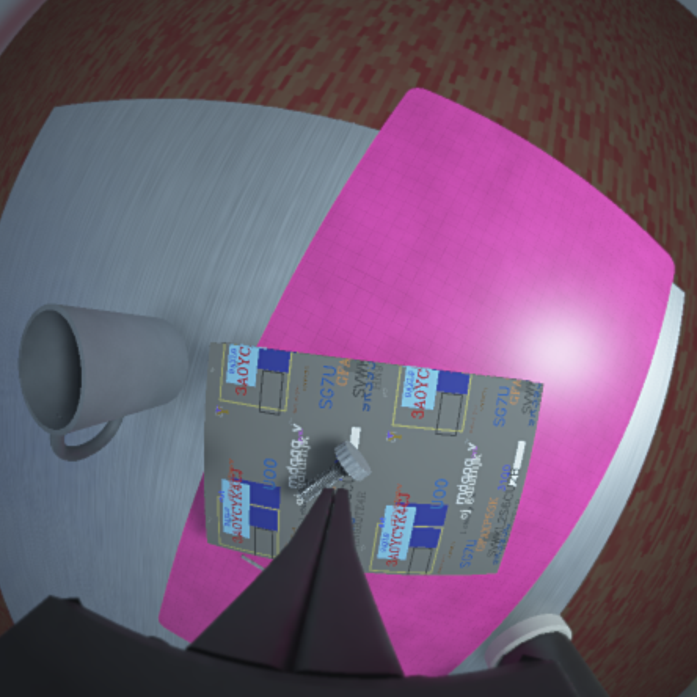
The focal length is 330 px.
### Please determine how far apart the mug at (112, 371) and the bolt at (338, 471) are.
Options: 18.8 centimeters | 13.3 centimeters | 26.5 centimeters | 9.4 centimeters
13.3 centimeters

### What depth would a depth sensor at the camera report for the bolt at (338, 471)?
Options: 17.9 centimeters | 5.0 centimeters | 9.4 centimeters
17.9 centimeters

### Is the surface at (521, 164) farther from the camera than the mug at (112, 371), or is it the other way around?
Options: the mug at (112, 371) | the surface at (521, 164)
the surface at (521, 164)

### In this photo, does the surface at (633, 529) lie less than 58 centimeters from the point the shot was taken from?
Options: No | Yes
No

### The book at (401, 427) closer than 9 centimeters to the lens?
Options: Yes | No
No

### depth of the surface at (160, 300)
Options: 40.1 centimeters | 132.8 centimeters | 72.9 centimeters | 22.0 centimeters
22.0 centimeters

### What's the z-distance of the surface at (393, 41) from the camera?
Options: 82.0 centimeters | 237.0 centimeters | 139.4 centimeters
82.0 centimeters

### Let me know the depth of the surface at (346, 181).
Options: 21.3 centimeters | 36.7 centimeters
21.3 centimeters

